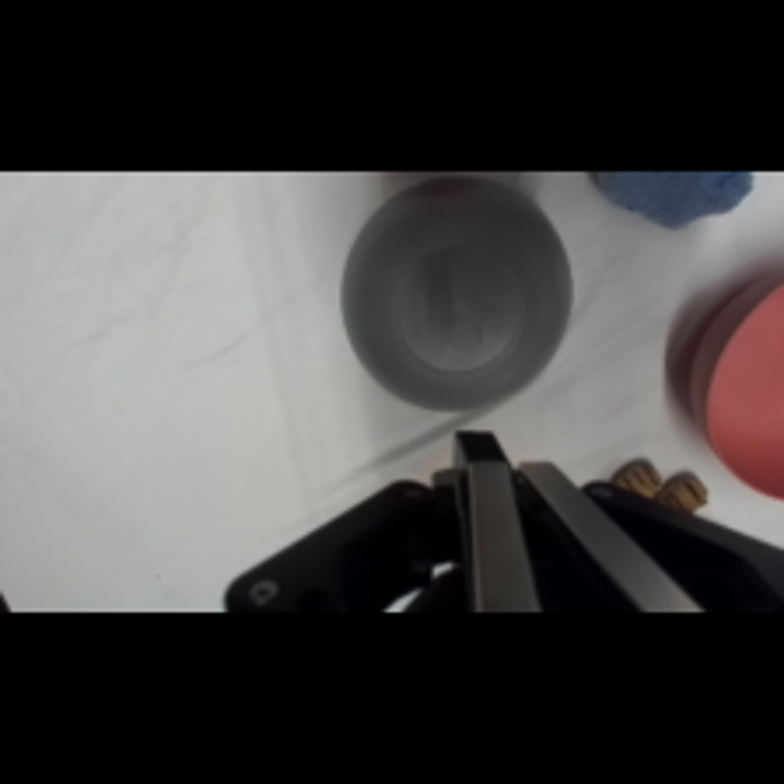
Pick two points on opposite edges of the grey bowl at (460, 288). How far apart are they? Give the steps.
Real size ≈ 15.5 cm
Opposite edges: (344, 294), (572, 294)
Size in pixels = 572 - 344 = 228 px
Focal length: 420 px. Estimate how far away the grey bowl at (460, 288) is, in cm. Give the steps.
Distance = focal length × real size / size in pixels = 420 × 15.5 / 228 = 28.6 cm
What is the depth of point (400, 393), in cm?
31.7
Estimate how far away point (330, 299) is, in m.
0.336
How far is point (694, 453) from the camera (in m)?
0.359
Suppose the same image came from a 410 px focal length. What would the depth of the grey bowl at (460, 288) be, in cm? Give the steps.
Distance = focal length × real size / size in pixels = 410 × 15.5 / 228 = 27.9 cm
